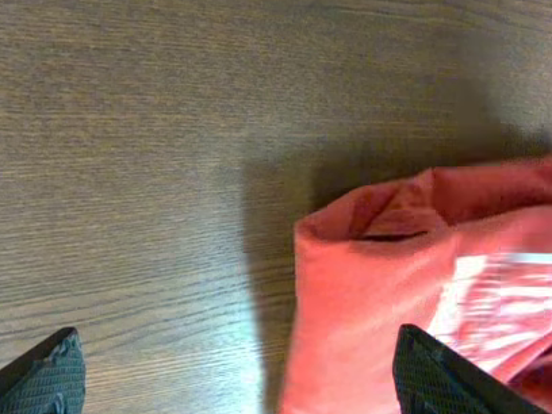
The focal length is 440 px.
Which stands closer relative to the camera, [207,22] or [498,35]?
[207,22]

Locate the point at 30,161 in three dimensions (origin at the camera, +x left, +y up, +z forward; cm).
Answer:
(10.3, 1.9, 17.6)

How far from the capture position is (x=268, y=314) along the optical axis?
24.9 centimetres

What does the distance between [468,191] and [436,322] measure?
7.7cm

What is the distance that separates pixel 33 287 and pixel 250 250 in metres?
0.106

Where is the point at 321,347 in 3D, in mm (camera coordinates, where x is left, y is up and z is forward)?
(-22, -70, 224)

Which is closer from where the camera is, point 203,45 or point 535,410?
point 535,410

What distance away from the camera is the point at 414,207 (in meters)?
0.242

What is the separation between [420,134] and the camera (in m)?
0.257

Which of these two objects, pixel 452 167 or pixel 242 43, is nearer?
pixel 242 43

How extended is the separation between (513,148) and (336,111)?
0.135 meters

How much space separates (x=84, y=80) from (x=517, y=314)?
0.258 meters

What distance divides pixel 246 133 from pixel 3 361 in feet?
0.512

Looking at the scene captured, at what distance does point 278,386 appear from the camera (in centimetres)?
26.6

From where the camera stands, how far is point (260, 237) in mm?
233

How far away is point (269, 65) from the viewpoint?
208 millimetres

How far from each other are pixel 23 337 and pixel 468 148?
10.43 inches

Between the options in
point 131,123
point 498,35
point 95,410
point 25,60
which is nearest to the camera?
point 25,60

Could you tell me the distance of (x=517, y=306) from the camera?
25.6 centimetres

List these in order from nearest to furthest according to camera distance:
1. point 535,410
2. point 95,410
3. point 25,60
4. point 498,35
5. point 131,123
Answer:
point 535,410
point 25,60
point 131,123
point 95,410
point 498,35

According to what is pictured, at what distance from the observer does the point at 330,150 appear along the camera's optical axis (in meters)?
0.235

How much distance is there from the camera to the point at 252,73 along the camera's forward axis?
20.6 centimetres

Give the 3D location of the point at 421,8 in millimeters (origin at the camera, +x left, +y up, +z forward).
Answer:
(-76, 105, 234)
